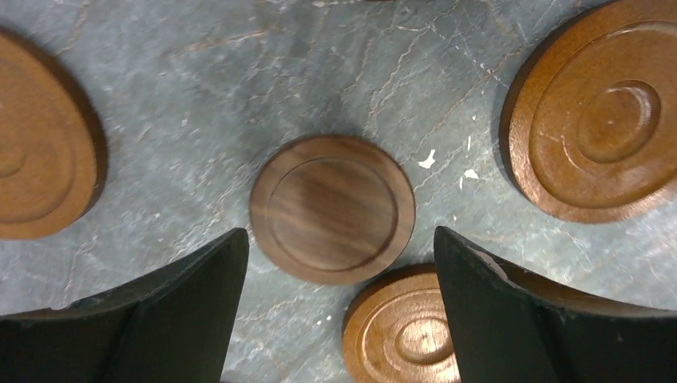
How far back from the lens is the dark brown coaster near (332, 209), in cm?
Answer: Roughly 18.4 centimetres from the viewpoint.
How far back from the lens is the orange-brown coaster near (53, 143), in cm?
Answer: Roughly 16.6 centimetres from the viewpoint.
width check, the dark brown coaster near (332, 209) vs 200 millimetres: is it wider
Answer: No.
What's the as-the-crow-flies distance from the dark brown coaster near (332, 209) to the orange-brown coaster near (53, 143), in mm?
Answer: Roughly 141 millimetres in a straight line.
